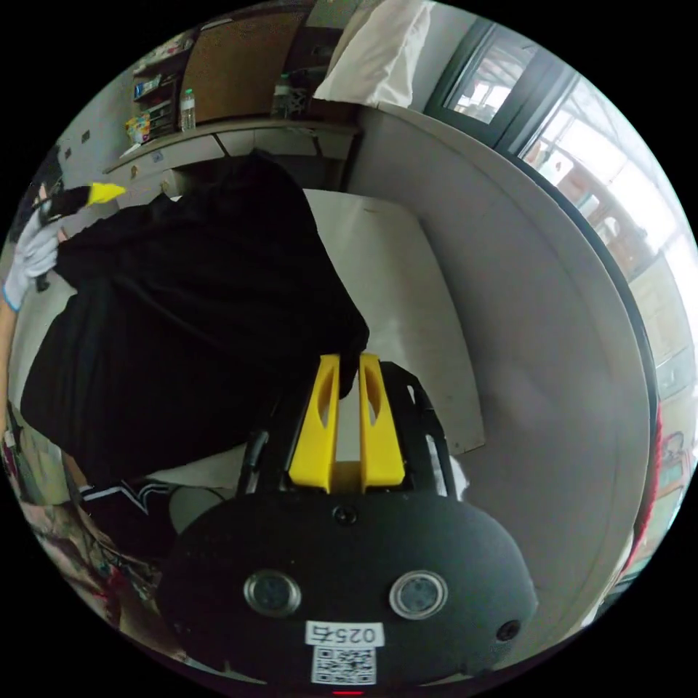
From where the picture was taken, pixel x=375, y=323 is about 0.27 m away.
